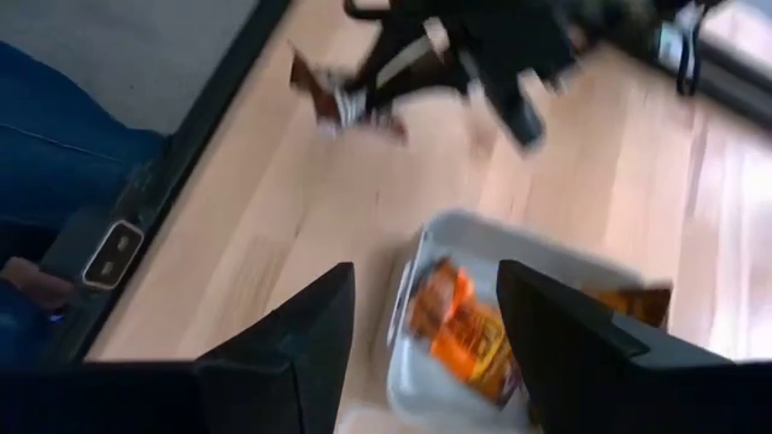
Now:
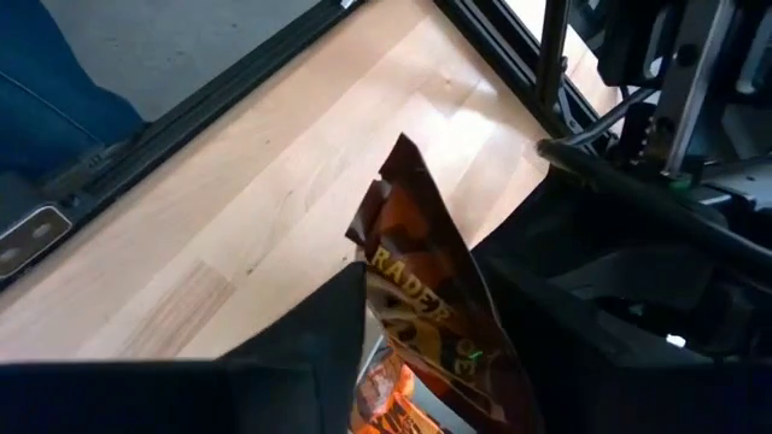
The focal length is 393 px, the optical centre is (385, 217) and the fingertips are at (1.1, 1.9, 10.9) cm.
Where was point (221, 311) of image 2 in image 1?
[285, 271]
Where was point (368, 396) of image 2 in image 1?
[434, 304]
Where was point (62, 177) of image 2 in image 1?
[121, 198]
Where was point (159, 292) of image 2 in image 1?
[231, 269]
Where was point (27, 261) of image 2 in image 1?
[123, 272]
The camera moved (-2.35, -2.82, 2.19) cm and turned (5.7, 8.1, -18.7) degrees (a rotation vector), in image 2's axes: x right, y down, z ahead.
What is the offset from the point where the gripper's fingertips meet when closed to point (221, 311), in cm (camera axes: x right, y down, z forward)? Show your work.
In image 1: (285, 271)
Lens distortion: small
Without the rotation = (285, 271) rotated by (-5.7, -8.1, 18.7) degrees = (202, 268)
Disparity in y = 268 - 311 = -43 px
Pixels from centre = 268 - 217 = 51 px
Depth = (focal length · move down - pixels from centre · move ahead) / disparity = (393 · (-2.82) - 51 · 2.19) / (-43) = (-1108.26 - 111.69) / (-43) = -1219.95 / (-43) = 28.4 cm
Right of the camera = (x - centre x) · depth / focal length = (221 - 385) · 28.4 / 393 = -11.9 cm
Down from the camera = (y - centre y) · depth / focal length = (311 - 217) · 28.4 / 393 = 6.8 cm
Offset = (right, down, depth) - fingertips = (-11.9, 6.8, 28.4) - (1.1, 1.9, 10.9) = (-13.0, 4.9, 17.5) cm
Between the fingers? no
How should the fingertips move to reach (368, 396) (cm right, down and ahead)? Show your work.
In image 1: (434, 304)
Lens distortion: small
Without the rotation = (434, 304) rotated by (-5.7, -8.1, 18.7) degrees = (342, 348)
Disparity in y = 348 - 396 = -48 px
Pixels from centre = 348 - 217 = 131 px
Depth = (focal length · move down - pixels from centre · move ahead) / disparity = (393 · (-2.82) - 131 · 2.19) / (-48) = (-1108.26 - 286.89) / (-48) = -1395.15 / (-48) = 29.1 cm
Right of the camera = (x - centre x) · depth / focal length = (368 - 385) · 29.1 / 393 = -1.3 cm
Down from the camera = (y - centre y) · depth / focal length = (396 - 217) · 29.1 / 393 = 13.3 cm
Offset = (right, down, depth) - fingertips = (-1.3, 13.3, 29.1) - (1.1, 1.9, 10.9) = (-2.4, 11.4, 18.2) cm
Between the fingers? no
